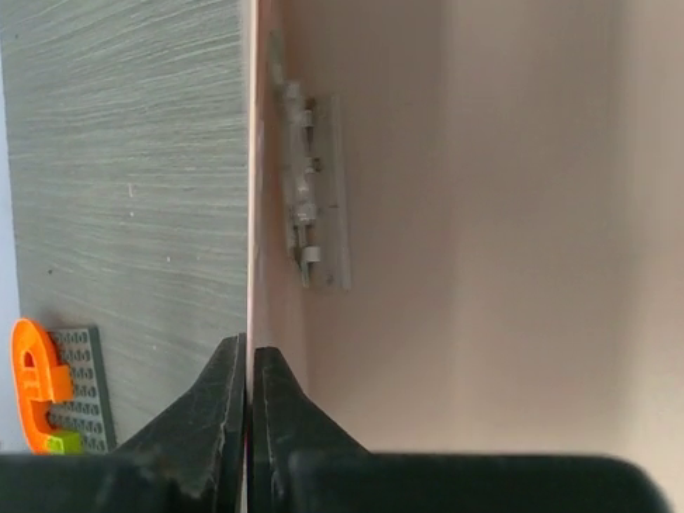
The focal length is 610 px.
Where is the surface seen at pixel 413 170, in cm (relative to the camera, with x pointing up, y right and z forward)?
(3.7, 3.0, 27.5)

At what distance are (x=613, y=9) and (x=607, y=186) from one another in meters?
0.060

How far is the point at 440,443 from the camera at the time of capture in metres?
0.275

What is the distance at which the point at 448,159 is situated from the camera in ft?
0.868

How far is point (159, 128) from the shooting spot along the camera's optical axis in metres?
0.412

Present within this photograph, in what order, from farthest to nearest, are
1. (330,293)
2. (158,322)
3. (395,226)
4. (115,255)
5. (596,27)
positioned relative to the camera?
1. (115,255)
2. (158,322)
3. (330,293)
4. (395,226)
5. (596,27)

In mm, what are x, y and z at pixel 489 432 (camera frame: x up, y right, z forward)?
(-74, 61, 262)

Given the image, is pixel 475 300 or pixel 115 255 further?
pixel 115 255

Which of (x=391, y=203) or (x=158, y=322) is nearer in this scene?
(x=391, y=203)

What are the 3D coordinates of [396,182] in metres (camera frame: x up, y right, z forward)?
(0.033, 0.023, 0.280)

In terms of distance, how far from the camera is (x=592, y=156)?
0.759ft

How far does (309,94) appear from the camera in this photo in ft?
0.995

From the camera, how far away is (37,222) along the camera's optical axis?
56.5 centimetres

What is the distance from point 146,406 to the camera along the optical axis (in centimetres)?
46.1

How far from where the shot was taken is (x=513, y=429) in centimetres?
25.5

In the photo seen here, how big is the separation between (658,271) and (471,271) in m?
0.067

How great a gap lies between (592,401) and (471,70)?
0.136 m

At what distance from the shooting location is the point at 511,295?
9.93 inches

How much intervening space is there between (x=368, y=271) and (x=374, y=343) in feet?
0.113

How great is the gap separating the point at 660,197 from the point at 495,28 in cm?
8.8

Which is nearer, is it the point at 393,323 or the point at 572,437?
the point at 572,437

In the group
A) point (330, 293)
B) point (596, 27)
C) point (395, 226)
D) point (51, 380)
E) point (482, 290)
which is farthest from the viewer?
point (51, 380)

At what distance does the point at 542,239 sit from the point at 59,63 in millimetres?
439
